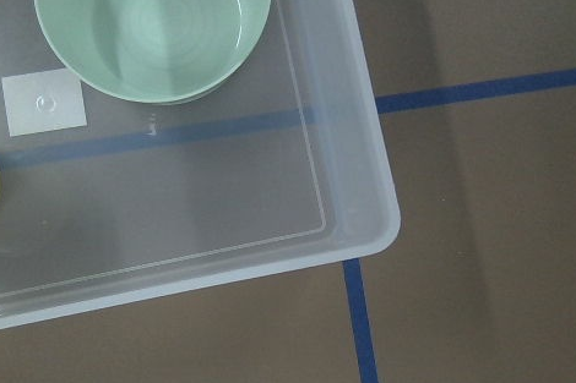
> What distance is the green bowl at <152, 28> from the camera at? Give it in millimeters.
328 millimeters
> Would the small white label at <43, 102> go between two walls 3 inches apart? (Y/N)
Y
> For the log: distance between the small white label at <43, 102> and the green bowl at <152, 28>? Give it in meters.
0.076 meters
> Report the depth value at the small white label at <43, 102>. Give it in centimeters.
32.7 centimeters
